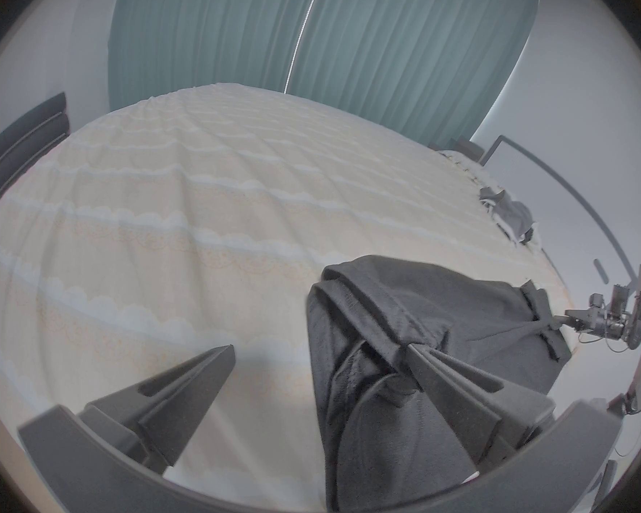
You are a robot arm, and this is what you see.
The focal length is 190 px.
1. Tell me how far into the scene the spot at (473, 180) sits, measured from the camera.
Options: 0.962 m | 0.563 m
0.962 m
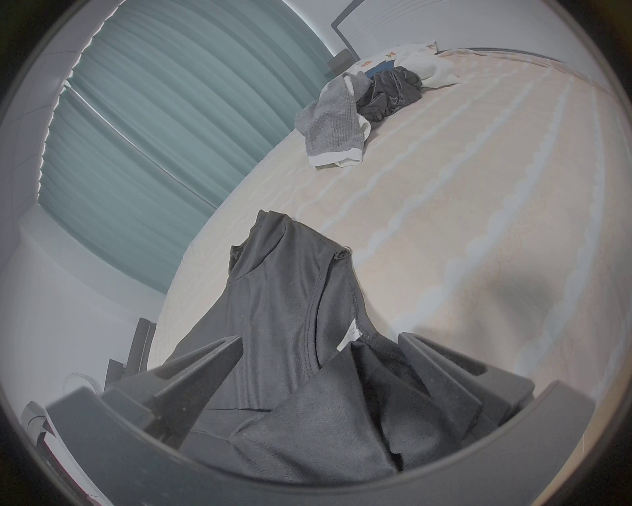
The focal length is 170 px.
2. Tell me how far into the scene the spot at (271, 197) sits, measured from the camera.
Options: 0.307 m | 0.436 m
0.436 m
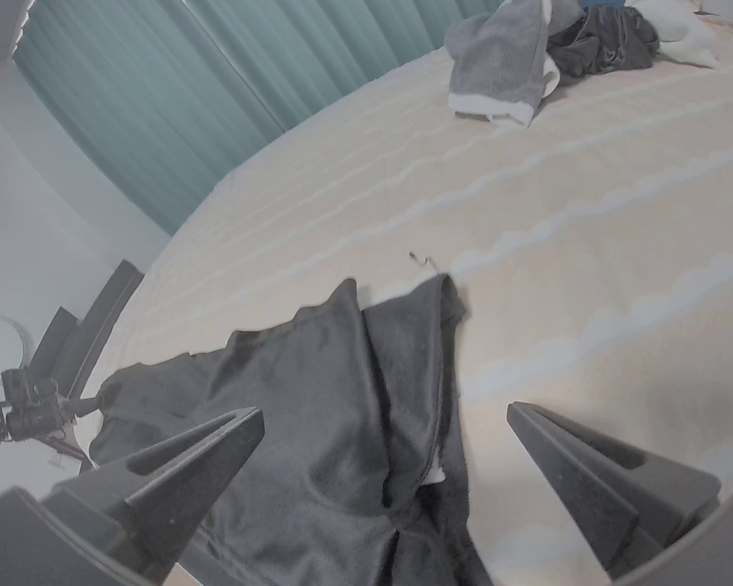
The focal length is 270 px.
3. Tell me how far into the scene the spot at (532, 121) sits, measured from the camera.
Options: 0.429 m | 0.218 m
0.218 m
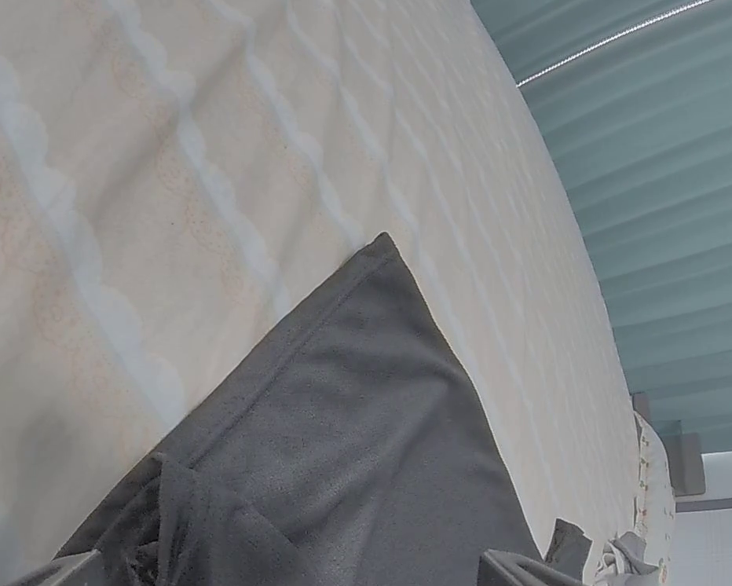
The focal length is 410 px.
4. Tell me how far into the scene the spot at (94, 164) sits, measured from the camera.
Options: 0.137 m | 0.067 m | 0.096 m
0.137 m
